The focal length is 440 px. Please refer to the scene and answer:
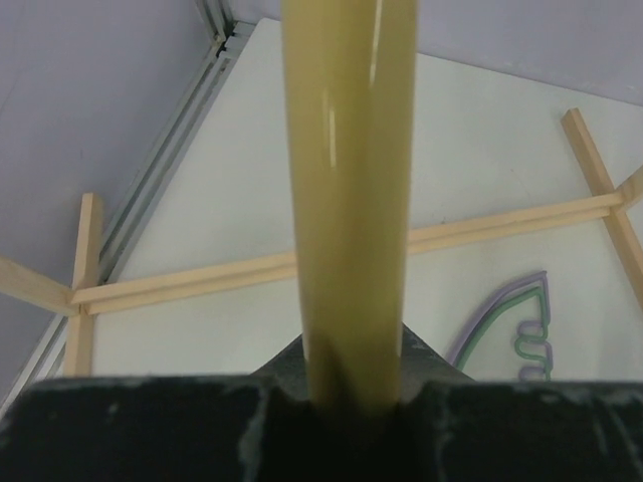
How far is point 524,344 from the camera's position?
428 millimetres

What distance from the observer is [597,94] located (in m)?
0.535

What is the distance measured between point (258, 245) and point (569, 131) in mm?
404

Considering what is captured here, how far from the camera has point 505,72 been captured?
56.0cm

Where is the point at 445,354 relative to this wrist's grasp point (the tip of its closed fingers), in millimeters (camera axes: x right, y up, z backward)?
(114, -98, -284)

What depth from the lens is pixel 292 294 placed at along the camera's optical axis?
0.473 m

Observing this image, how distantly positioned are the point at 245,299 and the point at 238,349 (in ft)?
0.174

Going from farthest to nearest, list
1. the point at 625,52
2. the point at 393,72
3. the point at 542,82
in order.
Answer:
the point at 542,82 → the point at 625,52 → the point at 393,72

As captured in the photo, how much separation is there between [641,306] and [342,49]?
516mm

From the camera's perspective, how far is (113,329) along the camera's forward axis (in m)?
0.477

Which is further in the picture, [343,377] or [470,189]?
[470,189]

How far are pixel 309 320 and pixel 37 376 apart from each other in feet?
1.781

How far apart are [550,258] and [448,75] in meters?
0.277

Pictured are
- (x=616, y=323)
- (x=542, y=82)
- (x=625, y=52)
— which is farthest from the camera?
(x=542, y=82)

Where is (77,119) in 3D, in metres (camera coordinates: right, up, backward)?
(-0.261, 0.130, -0.494)

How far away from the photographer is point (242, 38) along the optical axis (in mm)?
648

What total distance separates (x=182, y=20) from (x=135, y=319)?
39.7cm

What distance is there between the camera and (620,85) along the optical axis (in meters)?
0.511

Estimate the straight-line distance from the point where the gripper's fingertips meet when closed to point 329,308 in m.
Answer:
0.087

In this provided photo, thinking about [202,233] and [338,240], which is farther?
[202,233]

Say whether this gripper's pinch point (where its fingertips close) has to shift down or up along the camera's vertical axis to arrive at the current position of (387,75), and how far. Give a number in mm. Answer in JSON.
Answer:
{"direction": "up", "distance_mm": 39}

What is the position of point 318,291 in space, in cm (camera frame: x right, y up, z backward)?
(0.0, -0.7, -6.3)

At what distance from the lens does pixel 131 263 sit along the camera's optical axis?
1.663 ft

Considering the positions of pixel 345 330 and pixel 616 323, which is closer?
pixel 345 330

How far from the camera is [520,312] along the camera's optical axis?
0.440m

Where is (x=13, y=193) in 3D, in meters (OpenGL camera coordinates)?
(-0.297, 0.046, -0.451)

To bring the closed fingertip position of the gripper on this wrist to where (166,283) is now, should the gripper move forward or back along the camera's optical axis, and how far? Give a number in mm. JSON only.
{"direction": "forward", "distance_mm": 300}
